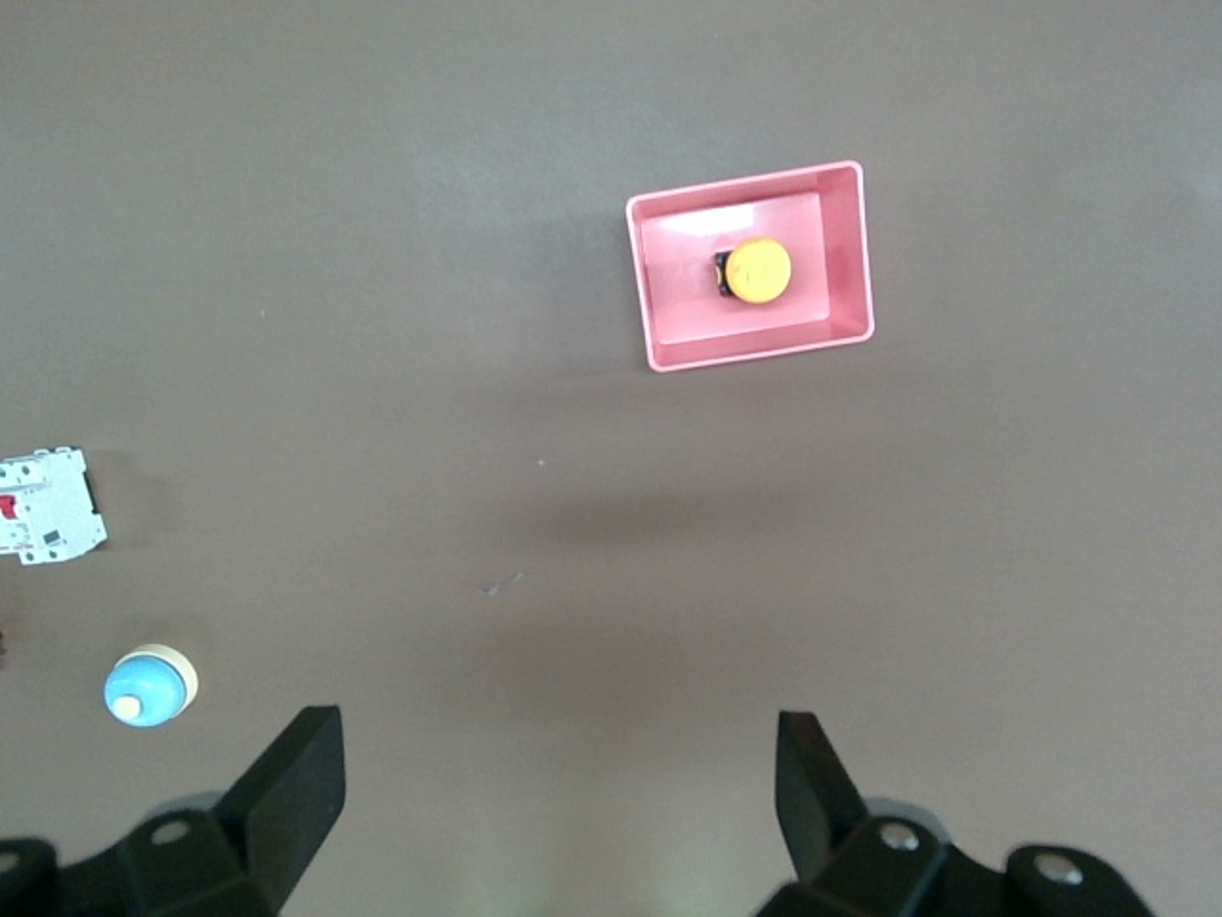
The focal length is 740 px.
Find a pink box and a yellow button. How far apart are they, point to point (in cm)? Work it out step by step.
Pink box: pixel (812, 209), depth ~ 51.0 cm
Yellow button: pixel (757, 266), depth ~ 44.5 cm
Gap in the image plane ~ 7.7 cm
Depth gap = 51.0 - 44.5 = 6.5 cm
Total distance = sqrt(gap in the image plane**2 + depth gap**2) = sqrt(7.7**2 + 6.5**2) = 10.1 cm
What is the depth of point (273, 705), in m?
0.617
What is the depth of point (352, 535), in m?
0.578
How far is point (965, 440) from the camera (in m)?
0.554
